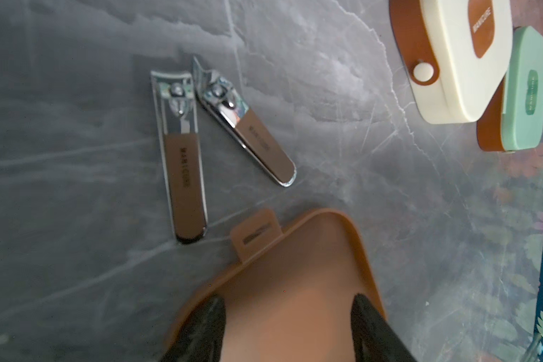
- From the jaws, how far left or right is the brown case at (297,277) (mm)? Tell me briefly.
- Something like 3 millimeters to the right.
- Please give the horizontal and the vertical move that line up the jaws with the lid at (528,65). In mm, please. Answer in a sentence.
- Adjust 223 millimeters to the right and 72 millimeters up.
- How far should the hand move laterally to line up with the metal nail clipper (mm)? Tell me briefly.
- Around 36 millimeters to the left.
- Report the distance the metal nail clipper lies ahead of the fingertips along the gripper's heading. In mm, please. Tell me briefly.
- About 20 millimeters.
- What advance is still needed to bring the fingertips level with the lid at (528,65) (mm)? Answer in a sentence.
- I'd say 178 millimeters.
